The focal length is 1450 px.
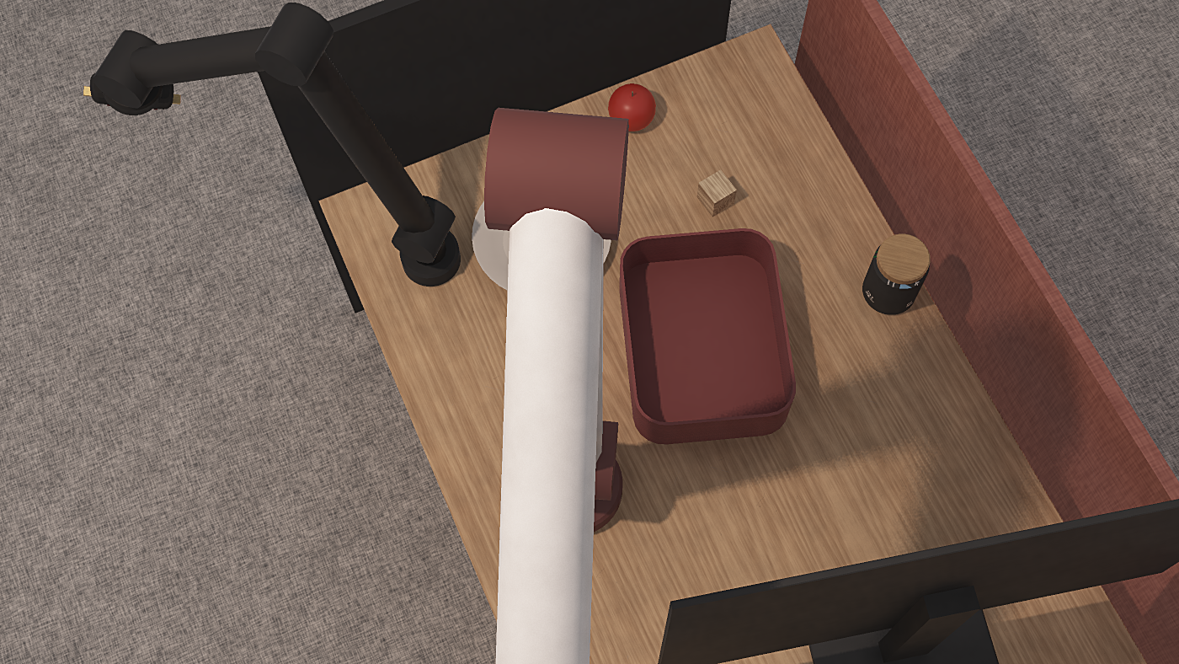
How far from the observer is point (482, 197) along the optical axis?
2020 mm

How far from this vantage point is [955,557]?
136.8 cm

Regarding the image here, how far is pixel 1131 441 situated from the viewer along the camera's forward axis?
1730 mm

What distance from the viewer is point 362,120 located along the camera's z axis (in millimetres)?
1678

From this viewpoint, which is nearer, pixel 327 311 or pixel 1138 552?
pixel 1138 552

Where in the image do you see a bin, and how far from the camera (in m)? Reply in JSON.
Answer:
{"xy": [706, 336], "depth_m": 1.934}

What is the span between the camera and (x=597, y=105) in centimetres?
207.5

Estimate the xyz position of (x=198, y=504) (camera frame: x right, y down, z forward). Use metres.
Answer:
(-0.688, 0.303, 2.548)

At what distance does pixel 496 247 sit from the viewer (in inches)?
78.02

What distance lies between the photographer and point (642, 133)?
2.06 metres

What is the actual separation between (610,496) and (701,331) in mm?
328

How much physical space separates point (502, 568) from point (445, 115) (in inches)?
48.63

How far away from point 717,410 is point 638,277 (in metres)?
0.22

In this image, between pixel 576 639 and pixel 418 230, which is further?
pixel 418 230

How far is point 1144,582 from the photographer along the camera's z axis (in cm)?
184.5

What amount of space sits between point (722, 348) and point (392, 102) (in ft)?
2.04

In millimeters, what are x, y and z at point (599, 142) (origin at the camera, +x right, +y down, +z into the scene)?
(7, -141, 1084)

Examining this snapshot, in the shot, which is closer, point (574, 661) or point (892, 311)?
point (574, 661)
